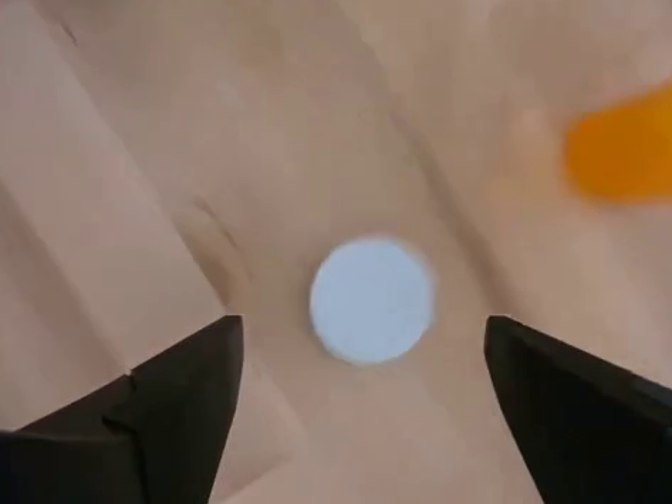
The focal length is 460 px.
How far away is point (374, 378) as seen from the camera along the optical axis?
176 mm

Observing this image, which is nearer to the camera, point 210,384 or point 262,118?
point 210,384

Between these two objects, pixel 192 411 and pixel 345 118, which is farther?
pixel 345 118

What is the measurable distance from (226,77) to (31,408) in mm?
137

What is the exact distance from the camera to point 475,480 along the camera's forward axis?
0.601 feet

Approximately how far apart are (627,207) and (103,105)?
0.204m

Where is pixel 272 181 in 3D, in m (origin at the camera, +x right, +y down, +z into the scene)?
(-0.023, -0.026, 0.168)

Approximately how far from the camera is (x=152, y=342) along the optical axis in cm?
16.5

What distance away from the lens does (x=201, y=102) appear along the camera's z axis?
16.4cm

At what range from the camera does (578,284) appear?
7.32 inches

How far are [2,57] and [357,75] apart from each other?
0.405ft

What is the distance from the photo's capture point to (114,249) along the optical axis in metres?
0.162

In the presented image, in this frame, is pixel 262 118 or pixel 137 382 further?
pixel 262 118

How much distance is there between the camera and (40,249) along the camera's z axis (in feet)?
0.522

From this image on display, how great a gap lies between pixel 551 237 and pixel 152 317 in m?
0.155

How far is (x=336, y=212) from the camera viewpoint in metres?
0.172

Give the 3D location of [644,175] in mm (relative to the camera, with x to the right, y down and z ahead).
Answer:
(95, -24, 143)
